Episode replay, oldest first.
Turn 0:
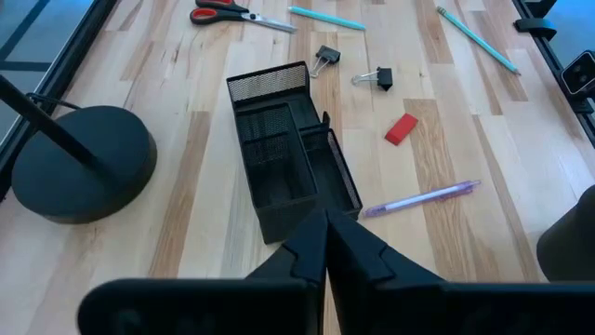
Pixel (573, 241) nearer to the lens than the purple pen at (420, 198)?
yep
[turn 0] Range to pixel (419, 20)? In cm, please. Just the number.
51
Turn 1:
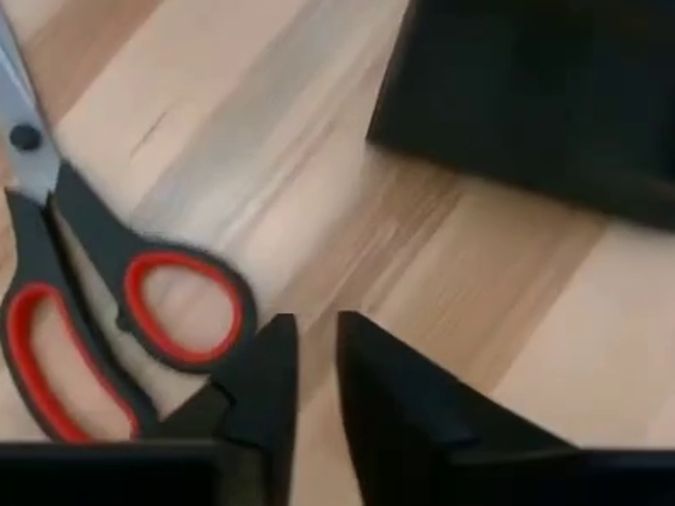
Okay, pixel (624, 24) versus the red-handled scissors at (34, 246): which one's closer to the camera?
red-handled scissors at (34, 246)
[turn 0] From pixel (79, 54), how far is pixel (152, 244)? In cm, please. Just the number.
35
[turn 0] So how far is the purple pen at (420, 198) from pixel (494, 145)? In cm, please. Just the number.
14
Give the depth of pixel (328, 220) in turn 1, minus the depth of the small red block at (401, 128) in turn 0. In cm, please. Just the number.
-20
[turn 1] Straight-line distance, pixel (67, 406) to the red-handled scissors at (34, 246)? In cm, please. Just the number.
5
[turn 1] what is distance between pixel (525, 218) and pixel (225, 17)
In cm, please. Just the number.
13
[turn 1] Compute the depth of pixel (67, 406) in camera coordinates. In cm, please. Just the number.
17
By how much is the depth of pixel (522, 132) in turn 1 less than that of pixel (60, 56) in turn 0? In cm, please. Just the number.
25
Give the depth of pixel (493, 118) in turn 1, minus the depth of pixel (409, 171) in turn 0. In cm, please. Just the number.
-17
